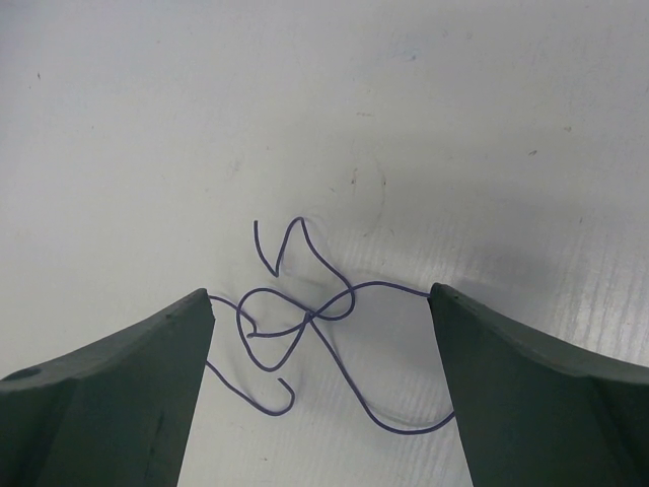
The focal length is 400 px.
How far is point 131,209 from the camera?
0.276 metres

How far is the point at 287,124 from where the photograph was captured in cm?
23.1

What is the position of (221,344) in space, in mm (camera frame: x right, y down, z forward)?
(-63, 58, 238)

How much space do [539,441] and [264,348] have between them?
6.70 inches

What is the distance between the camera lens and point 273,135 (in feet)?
0.767

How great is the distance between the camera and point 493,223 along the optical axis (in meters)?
0.183

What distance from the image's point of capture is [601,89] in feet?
0.556

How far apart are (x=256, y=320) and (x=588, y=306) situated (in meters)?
0.166

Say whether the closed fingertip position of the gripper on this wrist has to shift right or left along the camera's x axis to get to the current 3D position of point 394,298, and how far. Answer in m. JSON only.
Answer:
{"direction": "right", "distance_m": 0.036}

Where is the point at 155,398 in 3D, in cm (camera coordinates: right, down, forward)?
(-4.3, 3.7, 9.8)

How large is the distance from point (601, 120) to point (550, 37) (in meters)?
0.046

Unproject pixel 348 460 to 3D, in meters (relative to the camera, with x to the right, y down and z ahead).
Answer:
(0.012, 0.109, 0.202)

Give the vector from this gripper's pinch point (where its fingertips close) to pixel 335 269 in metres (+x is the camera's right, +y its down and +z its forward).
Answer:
(0.006, -0.007, 0.063)

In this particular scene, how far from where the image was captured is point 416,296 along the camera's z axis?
0.195 meters

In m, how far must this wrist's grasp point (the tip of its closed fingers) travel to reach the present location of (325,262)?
0.061

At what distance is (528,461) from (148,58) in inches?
12.49

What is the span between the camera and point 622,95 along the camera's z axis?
166 mm

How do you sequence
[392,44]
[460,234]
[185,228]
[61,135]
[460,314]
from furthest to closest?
[61,135]
[185,228]
[392,44]
[460,234]
[460,314]

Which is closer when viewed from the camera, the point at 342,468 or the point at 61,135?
the point at 342,468

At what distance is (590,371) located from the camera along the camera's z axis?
0.229 feet

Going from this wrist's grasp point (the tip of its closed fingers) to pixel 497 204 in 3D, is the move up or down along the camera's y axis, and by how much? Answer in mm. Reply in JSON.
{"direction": "up", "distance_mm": 38}

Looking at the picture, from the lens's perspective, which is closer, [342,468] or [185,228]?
[342,468]

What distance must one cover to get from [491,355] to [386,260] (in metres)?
0.107

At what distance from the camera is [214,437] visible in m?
0.236

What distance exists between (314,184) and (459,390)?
136 millimetres

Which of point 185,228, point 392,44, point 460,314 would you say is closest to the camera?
point 460,314

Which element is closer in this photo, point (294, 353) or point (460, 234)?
point (460, 234)
